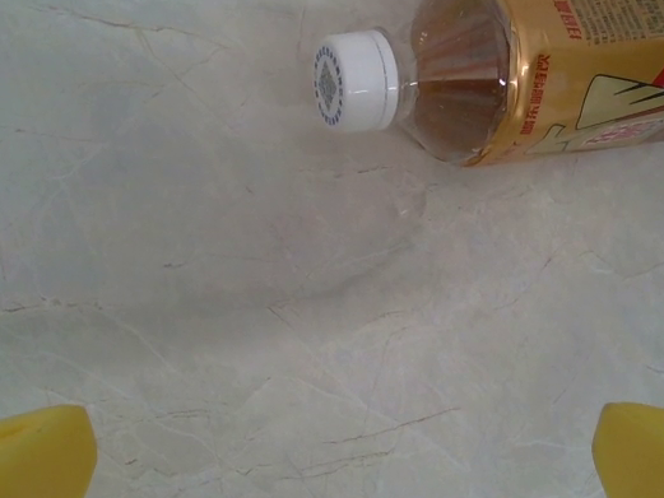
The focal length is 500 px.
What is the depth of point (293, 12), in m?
0.200
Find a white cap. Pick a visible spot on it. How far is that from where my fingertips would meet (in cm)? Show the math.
Where the fingertips would meet: at (343, 431), depth ≈ 9.3 cm
White cap: at (356, 87), depth ≈ 14.5 cm
Ahead = object depth − fingertip depth = 14.5 − 9.3 = 5.2 cm
Right of the fingertips ≈ 0.4 cm
Down from the fingertips ≈ -8.0 cm
Total distance = √(ahead² + right² + down²) = √(5.2² + 0.4² + (-8.0)²) = 9.5 cm
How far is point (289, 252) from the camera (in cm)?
17.1
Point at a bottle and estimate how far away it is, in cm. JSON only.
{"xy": [603, 52], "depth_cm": 15.0}
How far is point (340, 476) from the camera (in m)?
0.154
